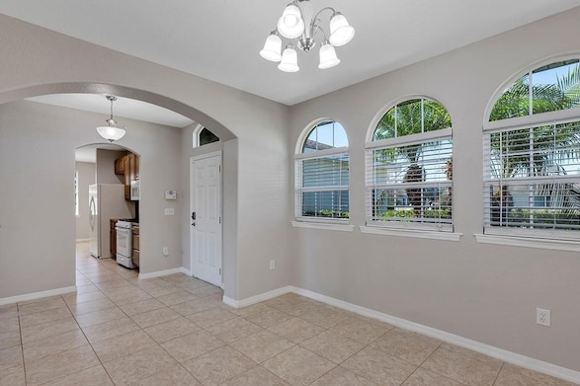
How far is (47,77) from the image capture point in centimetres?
230

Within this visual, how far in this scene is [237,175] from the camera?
3.65m

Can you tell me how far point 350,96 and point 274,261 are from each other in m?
2.34

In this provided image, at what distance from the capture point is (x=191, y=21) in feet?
7.43

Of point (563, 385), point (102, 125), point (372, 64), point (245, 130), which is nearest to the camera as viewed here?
point (563, 385)

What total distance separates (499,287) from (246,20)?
2963mm

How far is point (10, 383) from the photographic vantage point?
6.81ft

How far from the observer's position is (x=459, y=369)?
2.31 m

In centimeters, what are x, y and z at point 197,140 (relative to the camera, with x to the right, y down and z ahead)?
(-161, -90, 508)

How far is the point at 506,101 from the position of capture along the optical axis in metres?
2.54

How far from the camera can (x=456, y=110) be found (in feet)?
9.02

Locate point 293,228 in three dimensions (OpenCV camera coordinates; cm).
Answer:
(5, 51, 418)

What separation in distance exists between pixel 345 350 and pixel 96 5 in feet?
10.9

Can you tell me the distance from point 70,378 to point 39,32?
2.67 meters

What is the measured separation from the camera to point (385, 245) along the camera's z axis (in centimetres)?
320

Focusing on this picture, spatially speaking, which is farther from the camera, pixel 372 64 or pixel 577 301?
pixel 372 64

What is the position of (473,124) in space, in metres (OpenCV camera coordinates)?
(1.61, -0.60, 2.64)

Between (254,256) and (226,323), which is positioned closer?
(226,323)

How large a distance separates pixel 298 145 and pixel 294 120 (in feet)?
1.18

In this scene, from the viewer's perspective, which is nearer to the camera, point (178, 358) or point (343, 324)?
point (178, 358)

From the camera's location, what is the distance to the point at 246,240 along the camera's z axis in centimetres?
372

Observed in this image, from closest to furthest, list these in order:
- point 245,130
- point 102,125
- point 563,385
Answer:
point 563,385, point 245,130, point 102,125

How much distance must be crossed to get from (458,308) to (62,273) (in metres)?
4.95
